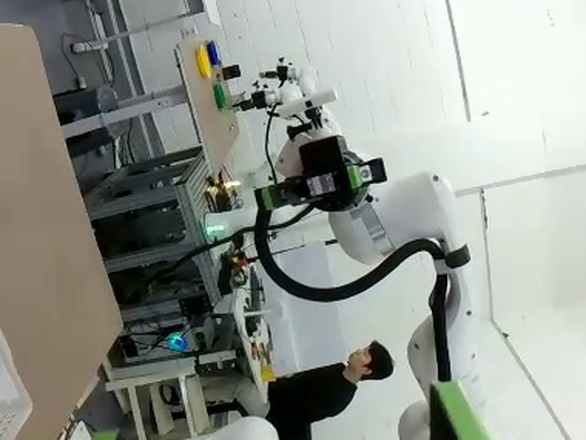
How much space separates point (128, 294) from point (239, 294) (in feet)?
1.94

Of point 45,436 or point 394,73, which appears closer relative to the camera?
point 45,436

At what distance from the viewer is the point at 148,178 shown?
253.4 centimetres

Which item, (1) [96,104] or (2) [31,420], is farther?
(1) [96,104]

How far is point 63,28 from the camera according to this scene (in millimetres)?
2749

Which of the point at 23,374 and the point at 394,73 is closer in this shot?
the point at 23,374

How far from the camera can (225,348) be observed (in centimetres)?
261.1

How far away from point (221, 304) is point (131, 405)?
71.9 centimetres

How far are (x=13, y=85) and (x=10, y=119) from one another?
5.8 cm

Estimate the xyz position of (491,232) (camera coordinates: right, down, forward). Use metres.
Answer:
(1.275, 0.065, 3.448)

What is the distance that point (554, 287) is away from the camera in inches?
137.69

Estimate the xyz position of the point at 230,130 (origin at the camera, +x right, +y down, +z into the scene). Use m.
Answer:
(-0.285, -0.416, 2.556)

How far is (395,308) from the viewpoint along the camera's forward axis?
12.167 feet

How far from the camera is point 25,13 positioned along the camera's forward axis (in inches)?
91.62

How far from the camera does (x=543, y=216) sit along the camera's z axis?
11.143ft

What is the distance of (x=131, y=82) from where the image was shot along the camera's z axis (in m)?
3.41

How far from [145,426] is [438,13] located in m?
2.89

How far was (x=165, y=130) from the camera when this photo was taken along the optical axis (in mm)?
3628

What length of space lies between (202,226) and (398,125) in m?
1.56

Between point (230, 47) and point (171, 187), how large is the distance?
139.5 centimetres

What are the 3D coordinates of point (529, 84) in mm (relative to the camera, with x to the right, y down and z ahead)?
(1471, -854, 3205)
